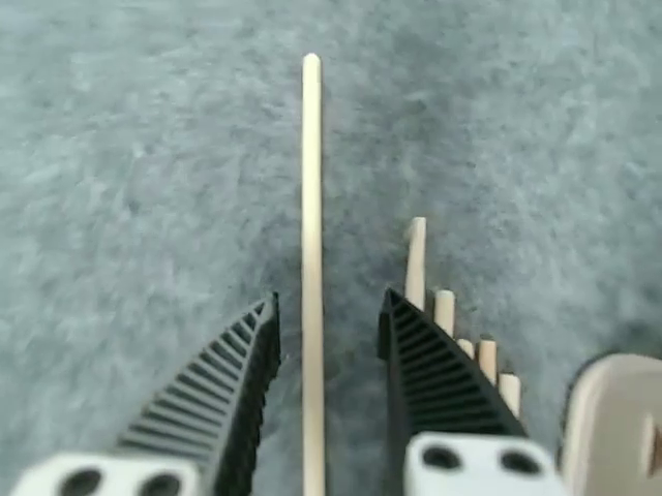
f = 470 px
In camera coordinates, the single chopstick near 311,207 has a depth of 14 centimeters.
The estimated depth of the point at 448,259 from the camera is 14 centimeters.
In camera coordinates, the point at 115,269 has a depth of 14 centimeters.
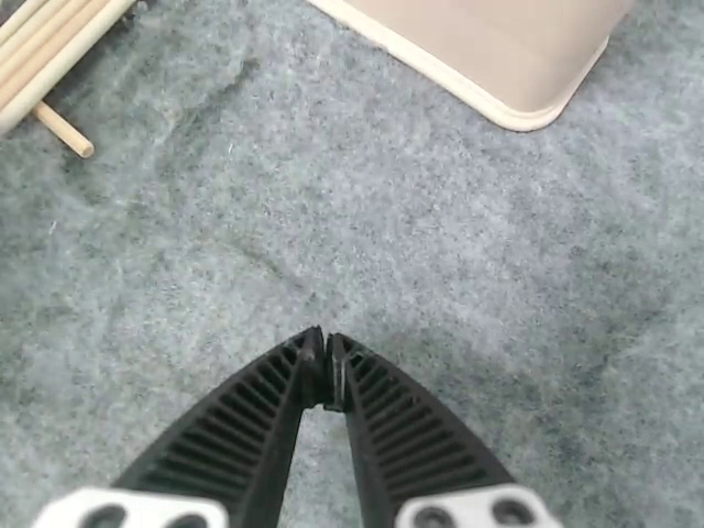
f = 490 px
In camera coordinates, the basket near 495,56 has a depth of 17 centimeters.
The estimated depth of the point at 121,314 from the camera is 15 centimeters.
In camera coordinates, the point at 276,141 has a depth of 18 centimeters.
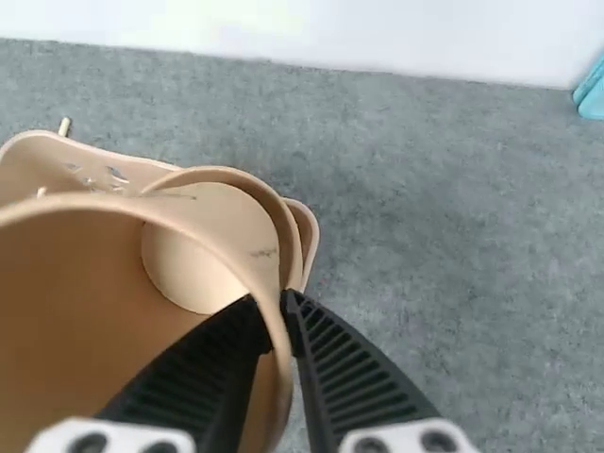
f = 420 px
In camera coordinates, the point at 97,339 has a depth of 15 centimeters.
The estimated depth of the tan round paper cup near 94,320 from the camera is 15 centimeters.
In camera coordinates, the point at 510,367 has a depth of 33 centimeters.
